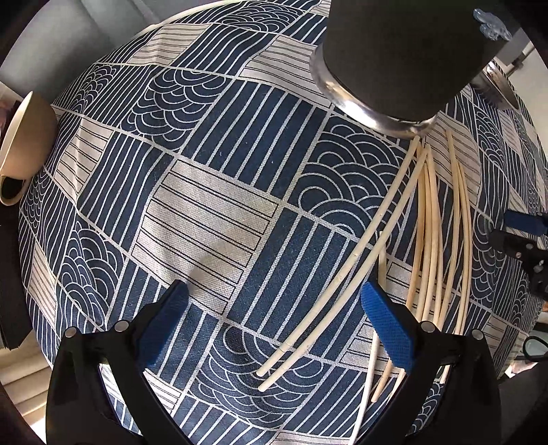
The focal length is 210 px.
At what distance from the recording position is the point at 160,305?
81 millimetres

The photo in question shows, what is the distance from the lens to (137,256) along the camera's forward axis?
0.114 metres

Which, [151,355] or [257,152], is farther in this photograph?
[257,152]

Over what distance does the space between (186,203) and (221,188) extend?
0.075 feet

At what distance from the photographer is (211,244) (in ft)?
0.377

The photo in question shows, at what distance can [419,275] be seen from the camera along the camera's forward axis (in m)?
0.111

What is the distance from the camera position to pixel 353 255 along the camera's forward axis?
11.1 cm

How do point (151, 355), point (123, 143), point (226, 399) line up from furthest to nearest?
point (123, 143)
point (226, 399)
point (151, 355)

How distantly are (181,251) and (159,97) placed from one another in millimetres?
124

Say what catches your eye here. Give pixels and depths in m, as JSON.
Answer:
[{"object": "desk", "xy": [206, 212], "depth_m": 0.117}]

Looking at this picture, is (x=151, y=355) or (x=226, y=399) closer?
(x=151, y=355)

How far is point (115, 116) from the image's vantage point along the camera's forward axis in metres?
0.127

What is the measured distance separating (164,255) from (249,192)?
0.208ft

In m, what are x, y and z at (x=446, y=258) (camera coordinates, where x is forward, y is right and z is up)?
(0.113, 0.125, -0.026)

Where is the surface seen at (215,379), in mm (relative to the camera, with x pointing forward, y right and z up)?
(104, -37, -100)

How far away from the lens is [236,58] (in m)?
0.132

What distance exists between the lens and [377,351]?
10.5cm

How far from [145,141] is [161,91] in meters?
0.049
